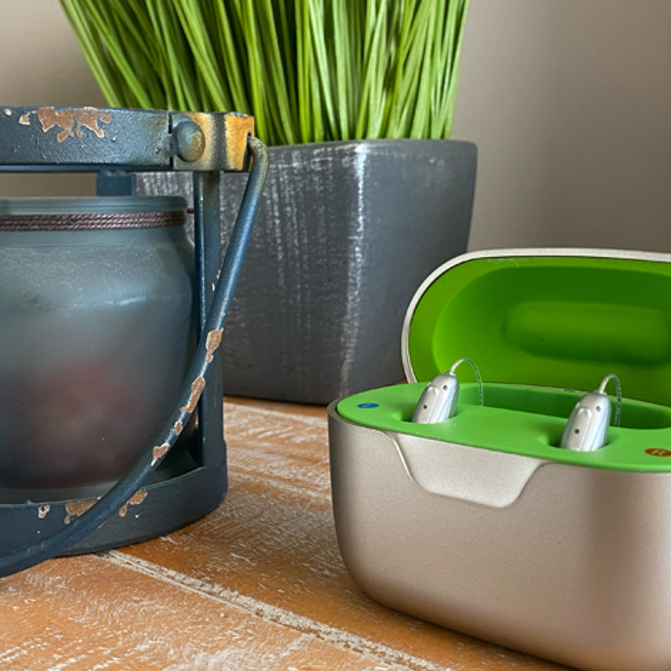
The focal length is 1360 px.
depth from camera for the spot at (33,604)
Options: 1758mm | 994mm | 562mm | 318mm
318mm
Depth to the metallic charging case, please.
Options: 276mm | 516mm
276mm
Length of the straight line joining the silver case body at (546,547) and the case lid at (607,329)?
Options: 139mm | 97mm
97mm
